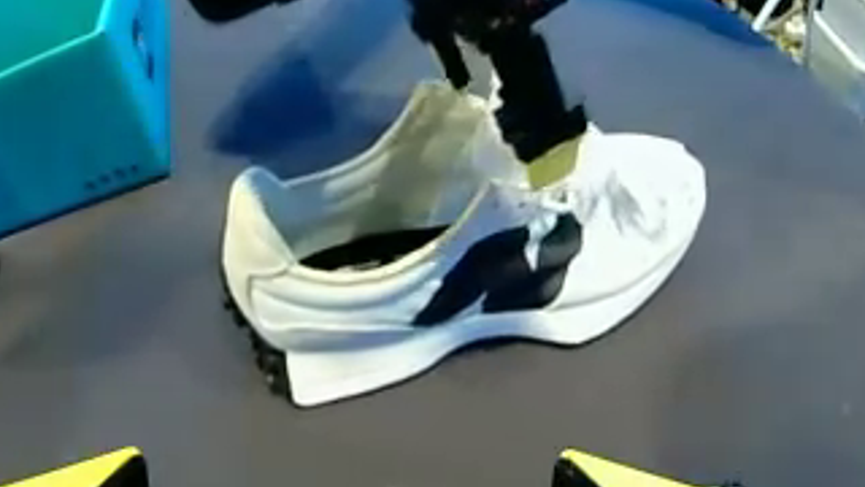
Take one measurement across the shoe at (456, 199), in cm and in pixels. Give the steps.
Actual size ≈ 13.4 cm
Opposite edges: (430, 86), (489, 339)
Size in the image = sqrt((489 - 430)^2 + (339 - 86)^2) = 260 px
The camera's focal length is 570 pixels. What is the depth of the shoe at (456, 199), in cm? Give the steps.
Distance = focal length * actual size / size in the image = 570 * 13.4 / 260 = 29.4 cm
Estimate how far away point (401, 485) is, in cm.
26.5
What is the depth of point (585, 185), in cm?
25.7
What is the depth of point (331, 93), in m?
0.496
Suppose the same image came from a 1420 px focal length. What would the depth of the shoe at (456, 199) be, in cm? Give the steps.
Distance = focal length * actual size / size in the image = 1420 * 13.4 / 260 = 73.2 cm
